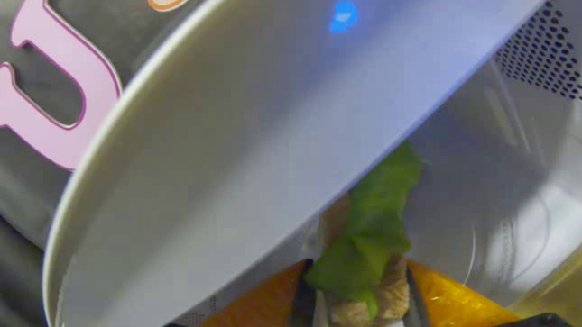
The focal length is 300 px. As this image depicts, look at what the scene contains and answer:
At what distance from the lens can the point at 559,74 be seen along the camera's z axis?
6.9 centimetres

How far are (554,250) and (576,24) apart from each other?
16.1 centimetres

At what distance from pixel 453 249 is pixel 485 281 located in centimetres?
3.8

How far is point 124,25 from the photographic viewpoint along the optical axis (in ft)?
1.00

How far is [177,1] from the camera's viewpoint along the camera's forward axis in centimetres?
29.9

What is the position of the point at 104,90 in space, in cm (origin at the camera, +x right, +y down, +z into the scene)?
(-28.2, -10.9, 34.6)

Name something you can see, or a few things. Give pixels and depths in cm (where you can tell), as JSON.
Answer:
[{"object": "green lettuce leaf", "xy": [374, 223]}, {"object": "sandwich", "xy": [364, 305], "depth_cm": 9.6}]

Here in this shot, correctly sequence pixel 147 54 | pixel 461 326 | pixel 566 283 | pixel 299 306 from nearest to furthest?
1. pixel 461 326
2. pixel 299 306
3. pixel 566 283
4. pixel 147 54

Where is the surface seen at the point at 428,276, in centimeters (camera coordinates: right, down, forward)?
(5.5, 5.6, 10.4)

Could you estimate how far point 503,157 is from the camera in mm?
180

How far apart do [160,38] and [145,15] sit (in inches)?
1.78

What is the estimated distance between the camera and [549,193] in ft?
0.46

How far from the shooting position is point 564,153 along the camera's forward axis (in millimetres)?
106

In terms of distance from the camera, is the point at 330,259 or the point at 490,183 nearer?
the point at 330,259

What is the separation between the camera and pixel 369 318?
3.70 inches

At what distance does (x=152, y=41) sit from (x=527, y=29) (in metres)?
0.40

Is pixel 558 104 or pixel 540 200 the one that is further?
pixel 540 200

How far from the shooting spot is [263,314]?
0.09 meters
